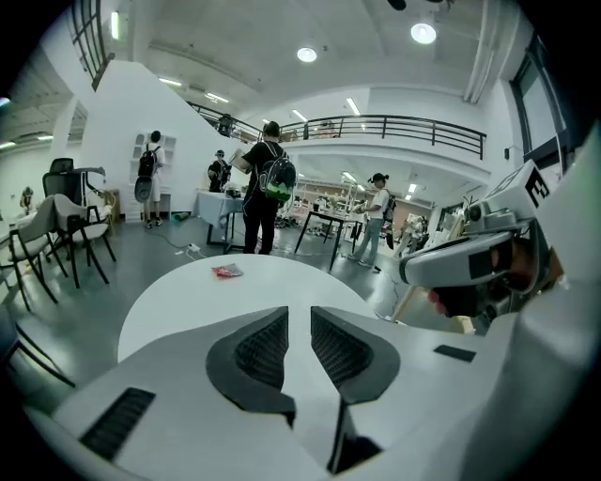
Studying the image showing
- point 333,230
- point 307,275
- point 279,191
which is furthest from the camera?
point 333,230

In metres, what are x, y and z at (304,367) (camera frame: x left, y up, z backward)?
(-0.008, -0.194, -0.166)

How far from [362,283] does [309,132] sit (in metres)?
5.53

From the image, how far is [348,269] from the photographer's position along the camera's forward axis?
220.5cm

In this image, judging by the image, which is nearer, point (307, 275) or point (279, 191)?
point (307, 275)

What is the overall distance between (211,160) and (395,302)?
5183 mm

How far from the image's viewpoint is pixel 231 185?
177.6 cm

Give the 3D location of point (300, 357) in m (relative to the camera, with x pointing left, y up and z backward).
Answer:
(-0.003, -0.188, -0.182)

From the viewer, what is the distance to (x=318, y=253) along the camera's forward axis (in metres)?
2.69

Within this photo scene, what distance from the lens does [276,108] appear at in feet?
19.42

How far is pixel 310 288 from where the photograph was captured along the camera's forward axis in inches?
14.46

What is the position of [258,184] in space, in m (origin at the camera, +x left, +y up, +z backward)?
(0.428, 0.548, -1.422)

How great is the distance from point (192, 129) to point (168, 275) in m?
4.44

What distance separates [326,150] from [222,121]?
4412mm

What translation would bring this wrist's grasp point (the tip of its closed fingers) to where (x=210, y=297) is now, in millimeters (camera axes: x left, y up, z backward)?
(193, -74, -146)

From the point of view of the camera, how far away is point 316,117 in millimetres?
6333

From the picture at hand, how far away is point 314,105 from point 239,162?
6.89 metres

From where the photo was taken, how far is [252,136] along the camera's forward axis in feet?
19.39

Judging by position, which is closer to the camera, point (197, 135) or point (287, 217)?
point (197, 135)

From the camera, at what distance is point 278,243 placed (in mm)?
2757

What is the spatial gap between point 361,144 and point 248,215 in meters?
3.70

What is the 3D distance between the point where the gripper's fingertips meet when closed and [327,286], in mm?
308

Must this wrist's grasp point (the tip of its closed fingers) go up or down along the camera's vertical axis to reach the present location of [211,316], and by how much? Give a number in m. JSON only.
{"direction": "down", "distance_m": 0.092}

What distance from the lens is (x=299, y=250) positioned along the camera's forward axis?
2.60 meters

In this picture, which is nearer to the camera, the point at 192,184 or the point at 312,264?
the point at 312,264

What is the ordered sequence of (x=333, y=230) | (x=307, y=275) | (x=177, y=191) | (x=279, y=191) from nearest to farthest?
1. (x=307, y=275)
2. (x=279, y=191)
3. (x=177, y=191)
4. (x=333, y=230)

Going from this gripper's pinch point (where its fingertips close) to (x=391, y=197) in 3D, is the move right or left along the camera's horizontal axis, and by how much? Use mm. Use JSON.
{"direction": "right", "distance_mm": 1600}
